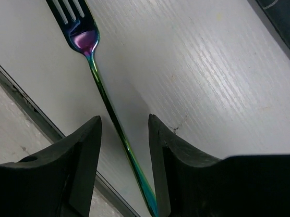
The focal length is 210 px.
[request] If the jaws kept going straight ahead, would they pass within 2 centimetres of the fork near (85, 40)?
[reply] no
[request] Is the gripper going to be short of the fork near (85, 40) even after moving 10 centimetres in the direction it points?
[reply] no
